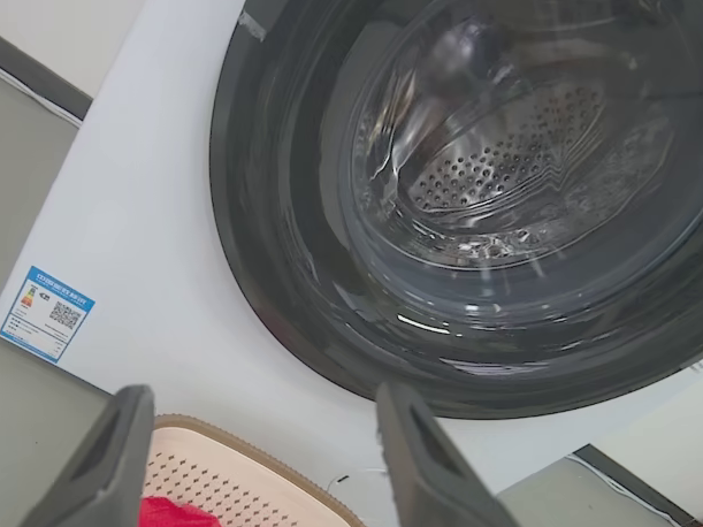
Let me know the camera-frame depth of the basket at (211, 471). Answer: It's about 0.569 m away.
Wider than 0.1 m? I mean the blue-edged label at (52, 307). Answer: No
